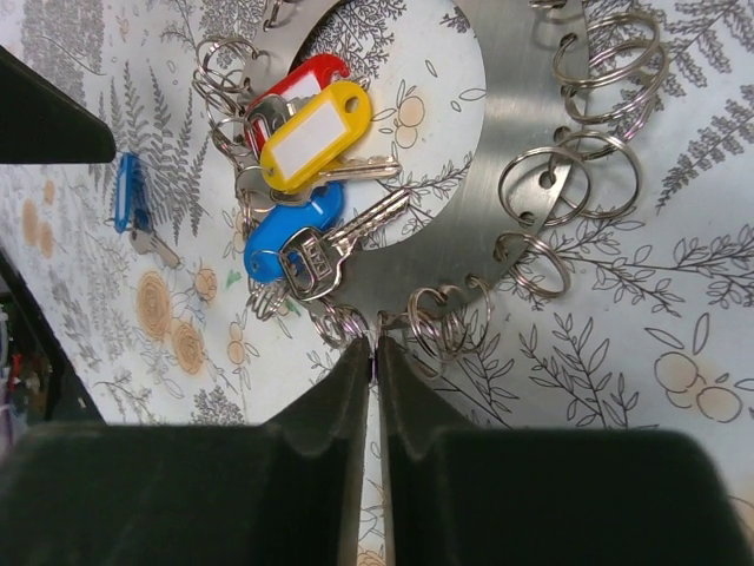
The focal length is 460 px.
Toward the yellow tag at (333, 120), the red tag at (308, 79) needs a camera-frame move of 1 centimetre right, 2 centimetres down and 1 centimetre back.
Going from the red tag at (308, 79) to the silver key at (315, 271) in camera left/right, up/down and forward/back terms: 0 centimetres right, 7 centimetres down and 0 centimetres back.
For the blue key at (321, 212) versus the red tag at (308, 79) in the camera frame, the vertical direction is down.
